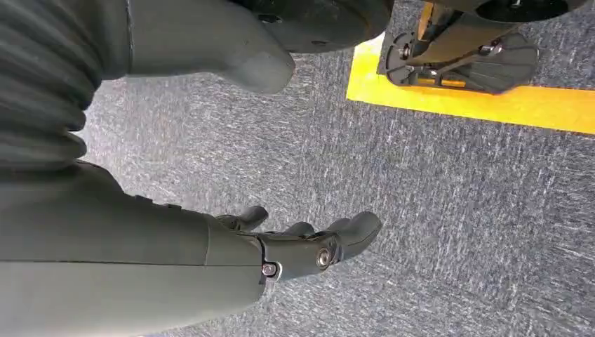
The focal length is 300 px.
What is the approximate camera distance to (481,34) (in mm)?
261

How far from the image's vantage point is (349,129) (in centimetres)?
64.6

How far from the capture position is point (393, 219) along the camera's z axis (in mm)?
599

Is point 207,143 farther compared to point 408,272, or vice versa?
point 207,143

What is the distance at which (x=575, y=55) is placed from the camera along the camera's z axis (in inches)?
16.69

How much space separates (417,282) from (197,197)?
706 millimetres

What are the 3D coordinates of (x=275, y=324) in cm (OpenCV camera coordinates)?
(-6.0, 40.8, 80.4)

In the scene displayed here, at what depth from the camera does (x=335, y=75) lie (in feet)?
2.160

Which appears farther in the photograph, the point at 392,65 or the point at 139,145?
the point at 139,145

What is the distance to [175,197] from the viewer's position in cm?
107.3

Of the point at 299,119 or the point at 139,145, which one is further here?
the point at 139,145

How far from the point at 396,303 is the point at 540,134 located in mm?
394

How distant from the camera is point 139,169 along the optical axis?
48.04 inches

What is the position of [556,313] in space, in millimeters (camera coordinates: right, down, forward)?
(394, 218, 460)

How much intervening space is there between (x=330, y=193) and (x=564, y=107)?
0.426 m

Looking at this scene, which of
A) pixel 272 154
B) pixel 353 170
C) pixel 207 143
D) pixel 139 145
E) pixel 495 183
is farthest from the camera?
pixel 139 145

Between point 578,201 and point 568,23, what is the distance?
0.253 metres

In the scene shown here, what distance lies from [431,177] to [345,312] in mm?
357

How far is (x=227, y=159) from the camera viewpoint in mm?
892

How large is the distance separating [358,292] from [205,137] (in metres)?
0.633

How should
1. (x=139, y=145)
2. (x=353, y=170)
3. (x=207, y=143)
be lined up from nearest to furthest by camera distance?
(x=353, y=170), (x=207, y=143), (x=139, y=145)

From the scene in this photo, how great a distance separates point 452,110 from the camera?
0.523 m

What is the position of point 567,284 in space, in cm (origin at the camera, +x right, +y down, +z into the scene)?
(40.2, 17.0, 44.8)
